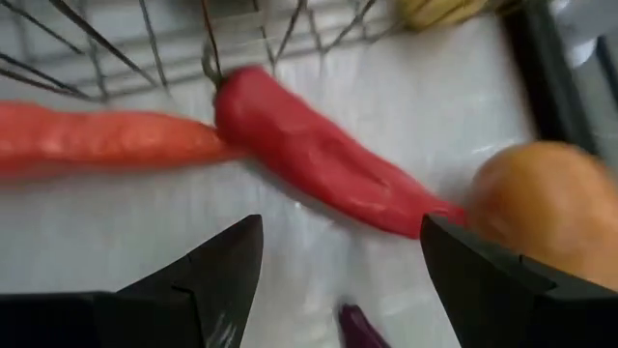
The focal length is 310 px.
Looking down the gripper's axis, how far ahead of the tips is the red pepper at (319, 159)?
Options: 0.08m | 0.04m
0.04m
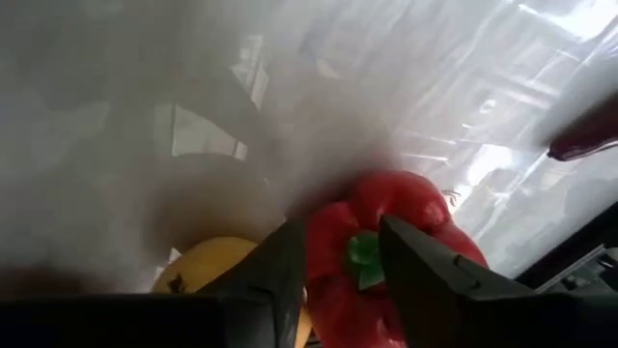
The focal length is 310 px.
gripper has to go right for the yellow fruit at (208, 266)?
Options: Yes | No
No
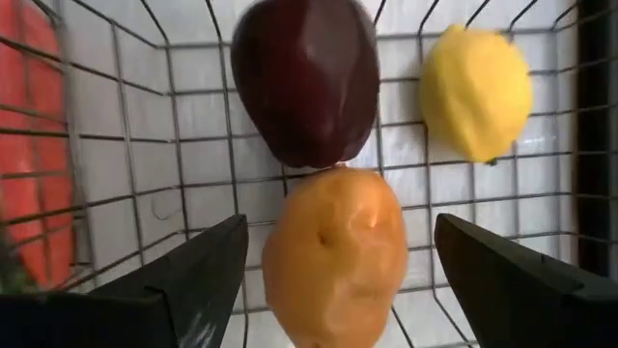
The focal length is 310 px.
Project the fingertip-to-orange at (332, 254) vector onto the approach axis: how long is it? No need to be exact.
0.01m.
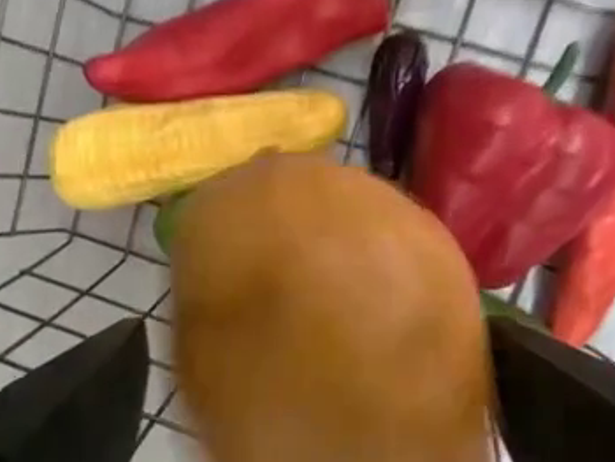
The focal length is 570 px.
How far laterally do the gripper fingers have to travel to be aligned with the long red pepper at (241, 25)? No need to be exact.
Left 0.02m.
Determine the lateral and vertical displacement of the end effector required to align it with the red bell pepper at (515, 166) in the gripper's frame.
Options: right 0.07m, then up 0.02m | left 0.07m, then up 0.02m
right 0.07m, then up 0.02m
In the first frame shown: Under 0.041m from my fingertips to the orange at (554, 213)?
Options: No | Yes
No
